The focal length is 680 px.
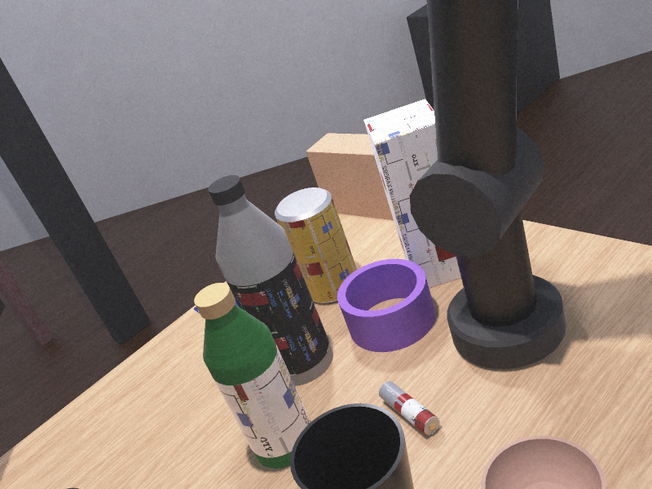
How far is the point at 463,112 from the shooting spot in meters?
0.51

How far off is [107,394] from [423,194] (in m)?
0.45

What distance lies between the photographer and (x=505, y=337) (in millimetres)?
610

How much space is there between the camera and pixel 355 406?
1.626 feet

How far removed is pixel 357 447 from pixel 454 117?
25.7cm

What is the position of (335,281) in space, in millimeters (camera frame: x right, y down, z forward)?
(11, 42, 771)

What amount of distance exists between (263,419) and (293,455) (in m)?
0.11

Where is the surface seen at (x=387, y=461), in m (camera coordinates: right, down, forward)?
(0.046, 0.162, 0.512)

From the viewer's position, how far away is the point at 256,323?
1.845ft

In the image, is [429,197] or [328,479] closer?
[328,479]

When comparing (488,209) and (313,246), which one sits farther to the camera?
(313,246)

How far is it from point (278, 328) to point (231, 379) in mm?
108

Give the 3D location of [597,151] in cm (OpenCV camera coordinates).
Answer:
(105.2, -35.8, 264.8)

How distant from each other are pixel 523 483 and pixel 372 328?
215 millimetres

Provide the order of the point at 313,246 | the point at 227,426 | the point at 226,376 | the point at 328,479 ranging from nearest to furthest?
the point at 328,479
the point at 226,376
the point at 227,426
the point at 313,246

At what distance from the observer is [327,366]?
2.291 ft

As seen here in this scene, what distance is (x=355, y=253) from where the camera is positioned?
0.86 metres

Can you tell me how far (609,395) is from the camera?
0.57 metres

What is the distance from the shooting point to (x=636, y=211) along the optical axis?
2.27 m

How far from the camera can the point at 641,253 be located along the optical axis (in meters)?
0.70

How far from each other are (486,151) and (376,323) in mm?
224

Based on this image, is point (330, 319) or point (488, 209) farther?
point (330, 319)

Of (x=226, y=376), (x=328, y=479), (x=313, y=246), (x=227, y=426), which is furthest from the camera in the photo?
(x=313, y=246)
